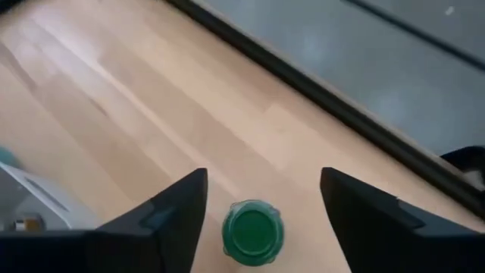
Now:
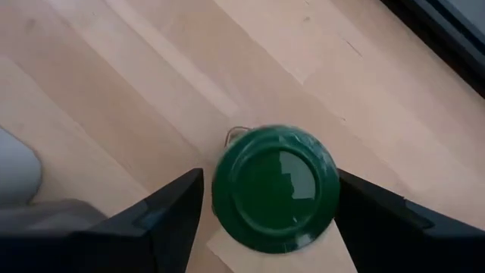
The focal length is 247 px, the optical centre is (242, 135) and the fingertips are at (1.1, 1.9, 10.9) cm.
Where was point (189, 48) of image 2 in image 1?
[208, 152]
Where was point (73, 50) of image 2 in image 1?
[137, 158]
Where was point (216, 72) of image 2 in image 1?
[225, 167]
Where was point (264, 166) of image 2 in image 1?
[246, 220]
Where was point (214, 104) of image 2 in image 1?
[223, 188]
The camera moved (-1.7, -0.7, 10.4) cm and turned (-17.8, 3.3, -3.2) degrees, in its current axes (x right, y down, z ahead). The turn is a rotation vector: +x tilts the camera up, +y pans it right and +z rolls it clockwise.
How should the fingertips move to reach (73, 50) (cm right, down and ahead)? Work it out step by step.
Match in image 1: (137, 158)
Lens distortion: small
Corrected for the turn = (137, 158) rotated by (17.8, -3.3, 3.2) degrees = (118, 73)
Parallax in x = 118 - 73 = 45 px
Pixels from centre = 118 - 242 = -124 px
Depth = (focal length * move right - pixels from centre * move ahead) / parallax = (247 * (-1.7) - (-124) * 10.4) / 45 = (-419.9 - (-1289.6)) / 45 = 869.7 / 45 = 19.3 cm
Right of the camera = (x - centre x) * depth / focal length = (73 - 242) * 19.3 / 247 = -13.2 cm
Down from the camera = (y - centre y) * depth / focal length = (50 - 135) * 19.3 / 247 = -6.6 cm
Offset = (right, down, depth) - fingertips = (-13.2, -6.6, 19.3) - (1.1, 1.9, 10.9) = (-14.3, -8.5, 8.4) cm
If I closed now, would that point be between the fingertips? no
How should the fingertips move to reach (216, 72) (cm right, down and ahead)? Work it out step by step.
Match in image 1: (225, 167)
Lens distortion: small
Corrected for the turn = (225, 167) rotated by (17.8, -3.3, 3.2) degrees = (211, 88)
Parallax in y = 88 - 72 = 16 px
Pixels from centre = 88 - 135 = -47 px
Depth = (focal length * move down - pixels from centre * move ahead) / parallax = (247 * (-0.7) - (-47) * 10.4) / 16 = (-172.9 - (-488.8)) / 16 = 315.9 / 16 = 19.7 cm
Right of the camera = (x - centre x) * depth / focal length = (216 - 242) * 19.7 / 247 = -2.1 cm
Down from the camera = (y - centre y) * depth / focal length = (72 - 135) * 19.7 / 247 = -5.0 cm
Offset = (right, down, depth) - fingertips = (-2.1, -5.0, 19.7) - (1.1, 1.9, 10.9) = (-3.2, -6.9, 8.8) cm
If I closed now, would that point be between the fingertips? no
